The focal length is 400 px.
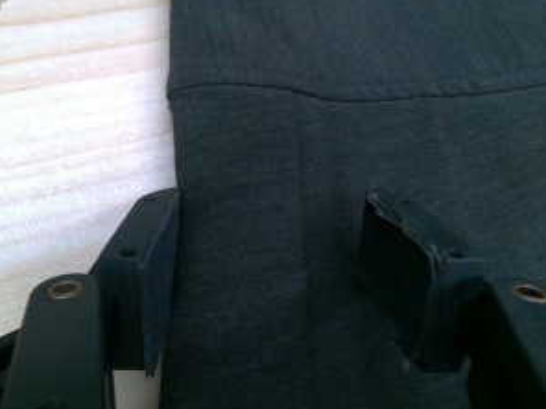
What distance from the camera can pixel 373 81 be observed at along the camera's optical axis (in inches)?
5.00

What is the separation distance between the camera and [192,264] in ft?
0.301

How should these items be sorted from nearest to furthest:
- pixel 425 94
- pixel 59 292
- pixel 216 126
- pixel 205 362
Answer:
pixel 59 292 → pixel 205 362 → pixel 216 126 → pixel 425 94

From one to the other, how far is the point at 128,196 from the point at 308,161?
0.053 metres

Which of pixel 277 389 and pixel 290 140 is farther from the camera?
pixel 290 140

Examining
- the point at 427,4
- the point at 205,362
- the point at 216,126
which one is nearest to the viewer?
the point at 205,362

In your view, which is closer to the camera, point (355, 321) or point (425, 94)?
point (355, 321)

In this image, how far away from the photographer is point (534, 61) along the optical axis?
0.151m

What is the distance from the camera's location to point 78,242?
0.107m

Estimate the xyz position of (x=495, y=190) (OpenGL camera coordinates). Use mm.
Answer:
(64, 4, -122)

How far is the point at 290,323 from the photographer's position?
92 mm

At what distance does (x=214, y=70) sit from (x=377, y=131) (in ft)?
0.165

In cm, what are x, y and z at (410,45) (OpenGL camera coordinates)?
(4.7, 5.4, -14.0)

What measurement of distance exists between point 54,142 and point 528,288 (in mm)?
121

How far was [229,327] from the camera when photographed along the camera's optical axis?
0.088m

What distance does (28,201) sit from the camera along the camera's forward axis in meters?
0.107

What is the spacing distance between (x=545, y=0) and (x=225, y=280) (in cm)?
17.8

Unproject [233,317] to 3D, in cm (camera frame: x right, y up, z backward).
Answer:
(-0.9, -2.5, -8.9)

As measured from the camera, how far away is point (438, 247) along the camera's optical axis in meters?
0.073

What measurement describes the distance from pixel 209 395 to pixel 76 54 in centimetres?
11.0

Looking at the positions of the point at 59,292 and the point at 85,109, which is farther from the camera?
the point at 85,109

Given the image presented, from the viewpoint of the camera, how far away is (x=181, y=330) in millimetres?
86

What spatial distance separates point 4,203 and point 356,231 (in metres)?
0.097
